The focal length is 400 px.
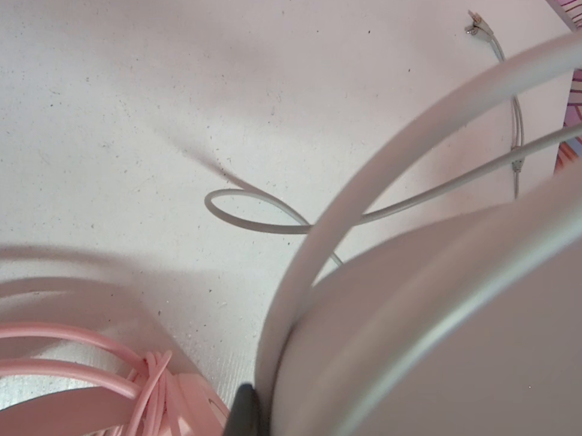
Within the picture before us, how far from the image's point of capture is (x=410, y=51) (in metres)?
0.365

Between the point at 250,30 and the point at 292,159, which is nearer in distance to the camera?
the point at 250,30

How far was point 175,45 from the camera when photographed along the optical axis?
222 millimetres

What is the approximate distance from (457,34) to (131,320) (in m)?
0.391

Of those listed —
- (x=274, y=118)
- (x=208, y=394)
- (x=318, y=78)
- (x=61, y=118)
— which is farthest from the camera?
(x=318, y=78)

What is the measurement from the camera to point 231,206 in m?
0.270

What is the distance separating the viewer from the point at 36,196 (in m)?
0.192

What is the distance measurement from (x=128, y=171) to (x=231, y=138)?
7.0cm

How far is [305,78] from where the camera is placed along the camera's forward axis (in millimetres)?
290

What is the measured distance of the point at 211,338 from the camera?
0.281m

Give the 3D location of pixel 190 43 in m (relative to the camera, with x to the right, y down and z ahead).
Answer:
(-0.060, -0.097, 0.227)

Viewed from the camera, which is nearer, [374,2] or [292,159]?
[292,159]

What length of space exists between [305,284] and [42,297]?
0.585 feet

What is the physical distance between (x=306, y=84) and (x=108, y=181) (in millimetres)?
155

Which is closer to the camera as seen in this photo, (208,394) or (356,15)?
(208,394)

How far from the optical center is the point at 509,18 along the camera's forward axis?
18.76 inches

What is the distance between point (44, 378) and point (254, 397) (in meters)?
0.181

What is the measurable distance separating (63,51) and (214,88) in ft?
0.284

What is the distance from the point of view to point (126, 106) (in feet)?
0.694

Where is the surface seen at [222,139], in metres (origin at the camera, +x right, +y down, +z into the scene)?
(-0.045, -0.048, 0.255)

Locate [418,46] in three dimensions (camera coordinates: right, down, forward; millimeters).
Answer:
(118, -151, 373)

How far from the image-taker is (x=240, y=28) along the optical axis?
9.72 inches

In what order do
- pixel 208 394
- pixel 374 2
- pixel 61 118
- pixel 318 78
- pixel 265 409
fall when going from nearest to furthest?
pixel 265 409 → pixel 61 118 → pixel 208 394 → pixel 318 78 → pixel 374 2
